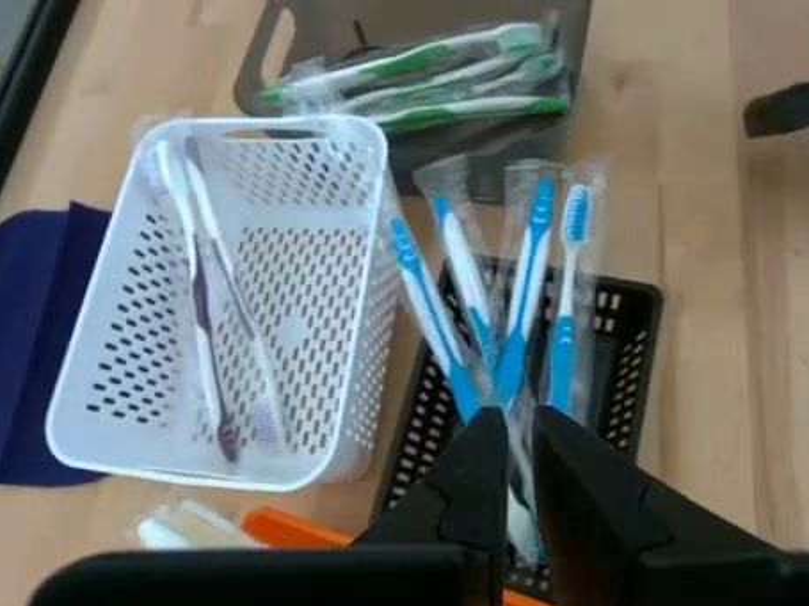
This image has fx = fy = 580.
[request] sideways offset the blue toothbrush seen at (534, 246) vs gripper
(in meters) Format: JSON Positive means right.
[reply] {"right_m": 0.027}
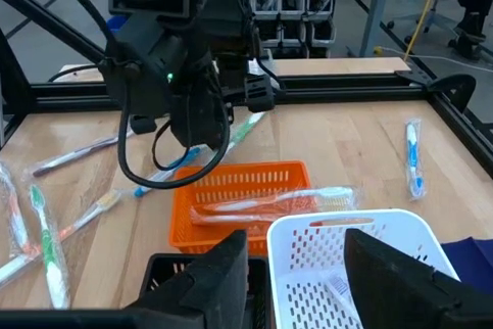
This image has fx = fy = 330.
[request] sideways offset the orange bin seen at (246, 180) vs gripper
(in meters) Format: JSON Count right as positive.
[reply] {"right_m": -0.031}
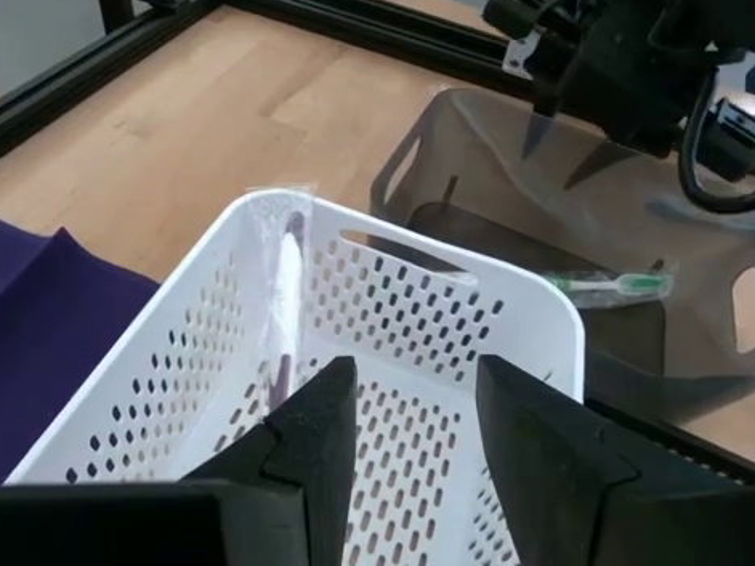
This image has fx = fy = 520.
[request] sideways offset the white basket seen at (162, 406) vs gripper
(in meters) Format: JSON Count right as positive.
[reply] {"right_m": -0.088}
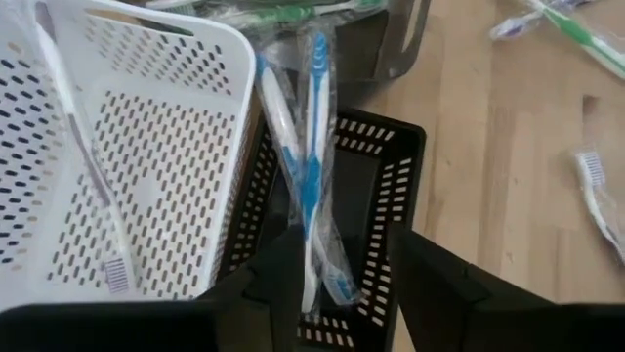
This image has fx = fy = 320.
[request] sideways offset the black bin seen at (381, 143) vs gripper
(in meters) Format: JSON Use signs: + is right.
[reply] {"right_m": 0.039}
